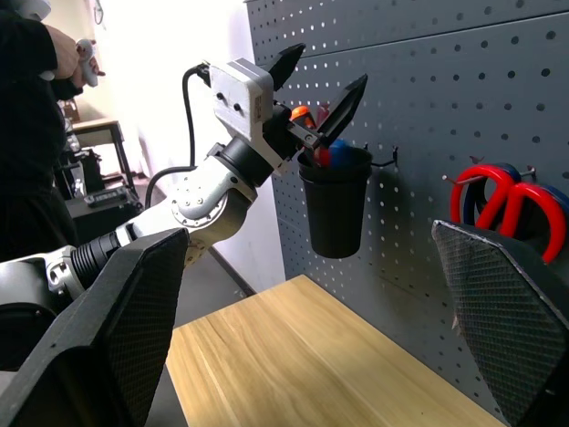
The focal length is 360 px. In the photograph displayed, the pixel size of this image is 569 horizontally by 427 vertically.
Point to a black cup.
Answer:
[336, 201]

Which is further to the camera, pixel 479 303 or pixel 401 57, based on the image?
pixel 401 57

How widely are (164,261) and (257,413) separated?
0.43 metres

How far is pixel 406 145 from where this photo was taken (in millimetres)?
389

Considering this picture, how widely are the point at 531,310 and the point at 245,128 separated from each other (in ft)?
0.81

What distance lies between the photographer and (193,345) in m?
0.57

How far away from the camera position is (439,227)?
4.03 inches

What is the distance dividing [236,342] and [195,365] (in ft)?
0.23

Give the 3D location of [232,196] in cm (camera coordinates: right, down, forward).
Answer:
(-4.5, -1.4, 30.7)

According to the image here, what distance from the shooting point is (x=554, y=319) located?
6.1 centimetres

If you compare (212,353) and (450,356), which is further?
(212,353)

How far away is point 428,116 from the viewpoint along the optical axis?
0.35 m

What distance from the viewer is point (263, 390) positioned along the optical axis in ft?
1.55

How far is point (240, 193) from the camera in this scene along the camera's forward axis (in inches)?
12.36

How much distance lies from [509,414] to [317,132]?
0.28m

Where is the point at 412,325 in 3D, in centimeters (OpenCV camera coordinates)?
(17.3, 15.1, 48.6)

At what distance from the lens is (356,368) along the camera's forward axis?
491mm

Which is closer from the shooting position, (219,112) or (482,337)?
(482,337)
